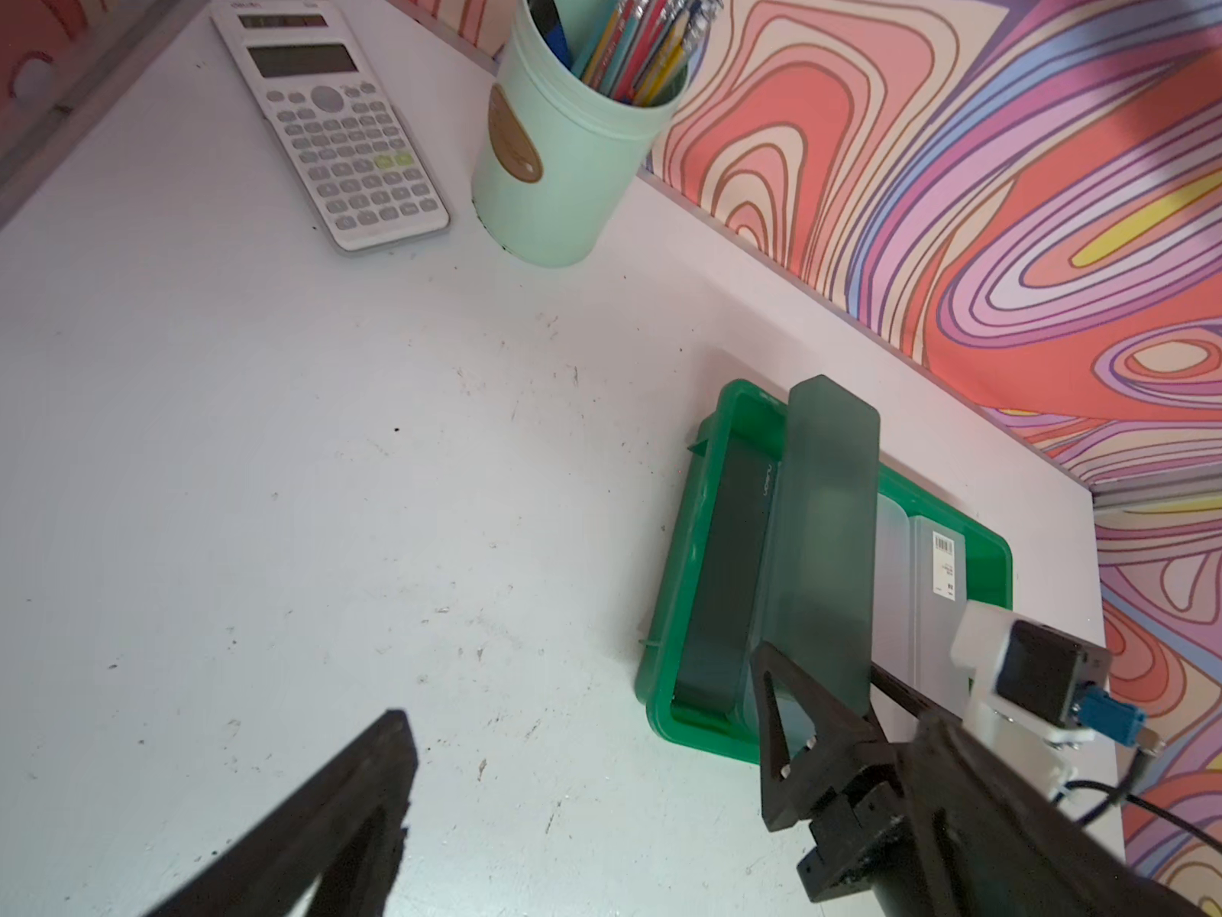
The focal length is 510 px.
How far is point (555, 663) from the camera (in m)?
0.349
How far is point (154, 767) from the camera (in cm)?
24.9
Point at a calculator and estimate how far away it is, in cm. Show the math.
Position in the image: (338, 128)
Opposite edges: (279, 143), (383, 85)
Apparent span = sqrt((383 - 279)^2 + (143 - 85)^2) = 119 px
Physical span: about 8.3 cm
Distance = focal length * physical span / apparent span = 510 * 8.3 / 119 = 35.6 cm
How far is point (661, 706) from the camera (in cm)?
31.4
